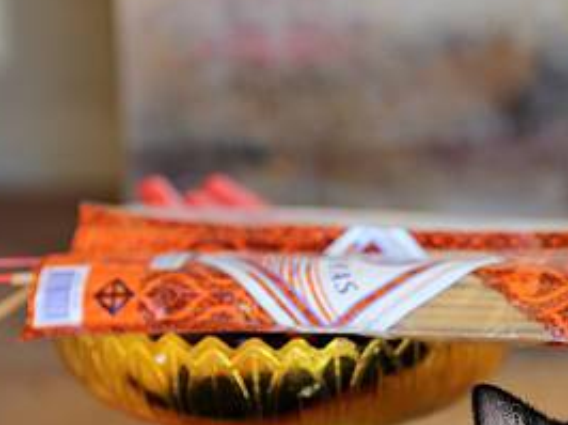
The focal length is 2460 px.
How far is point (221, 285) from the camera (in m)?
0.998
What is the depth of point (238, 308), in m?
0.994
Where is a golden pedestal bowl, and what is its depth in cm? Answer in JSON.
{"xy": [282, 408], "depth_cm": 104.2}
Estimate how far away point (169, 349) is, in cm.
102.5
